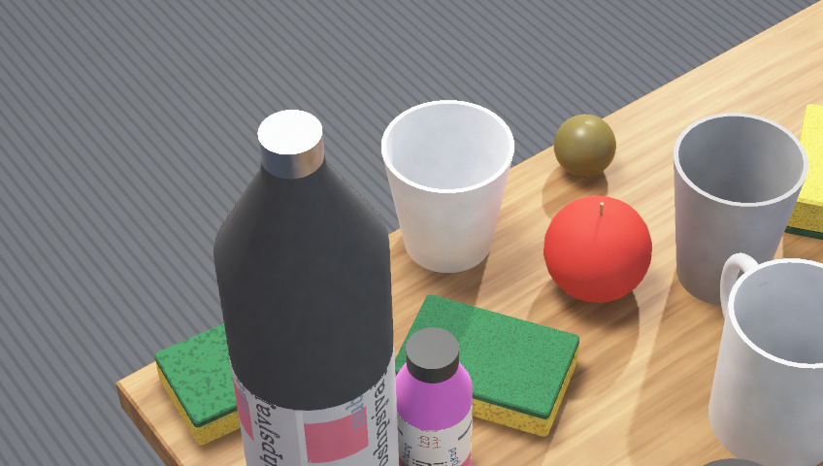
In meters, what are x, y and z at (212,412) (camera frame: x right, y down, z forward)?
(-0.122, 0.110, 1.007)

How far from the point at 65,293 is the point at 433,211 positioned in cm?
111.4

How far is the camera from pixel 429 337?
92.7 centimetres

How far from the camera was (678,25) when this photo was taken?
94.70 inches

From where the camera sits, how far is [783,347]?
40.83 inches

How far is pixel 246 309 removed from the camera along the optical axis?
31.48 inches

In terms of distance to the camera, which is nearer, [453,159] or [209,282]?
[453,159]

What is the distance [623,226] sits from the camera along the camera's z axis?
3.462ft

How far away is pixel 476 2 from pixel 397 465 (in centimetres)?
158.3

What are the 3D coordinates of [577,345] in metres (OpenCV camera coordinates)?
(0.106, 0.071, 1.042)

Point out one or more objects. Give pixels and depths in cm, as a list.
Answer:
- mug (760, 384): 95.0 cm
- cup (447, 161): 112.6 cm

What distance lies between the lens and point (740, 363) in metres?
0.954

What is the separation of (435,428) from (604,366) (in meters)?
0.164

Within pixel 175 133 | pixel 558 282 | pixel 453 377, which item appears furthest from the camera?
pixel 175 133

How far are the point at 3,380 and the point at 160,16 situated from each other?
2.270ft

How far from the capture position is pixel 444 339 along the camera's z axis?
0.926 meters

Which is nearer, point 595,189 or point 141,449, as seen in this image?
point 595,189

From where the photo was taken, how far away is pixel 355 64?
2.360 m
